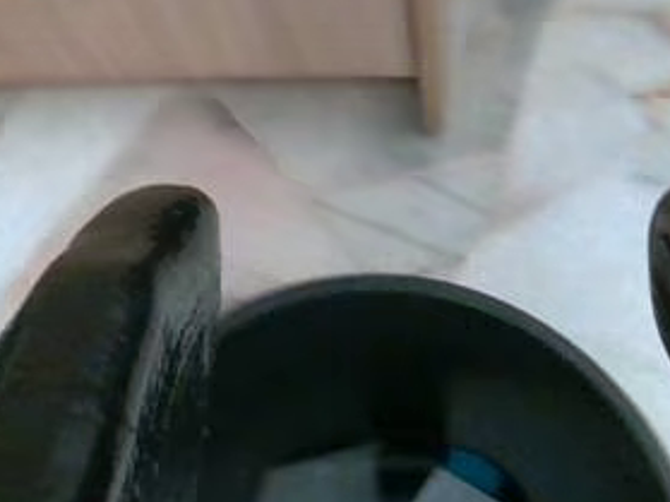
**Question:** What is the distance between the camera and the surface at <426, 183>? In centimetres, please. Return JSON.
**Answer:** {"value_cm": 83.0}

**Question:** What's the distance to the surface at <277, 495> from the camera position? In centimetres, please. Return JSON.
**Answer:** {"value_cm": 70.2}

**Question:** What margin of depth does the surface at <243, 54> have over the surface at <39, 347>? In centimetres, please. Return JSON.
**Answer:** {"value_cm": 68.9}

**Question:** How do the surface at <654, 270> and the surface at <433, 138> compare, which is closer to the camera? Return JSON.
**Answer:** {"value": "surface at <654, 270>"}

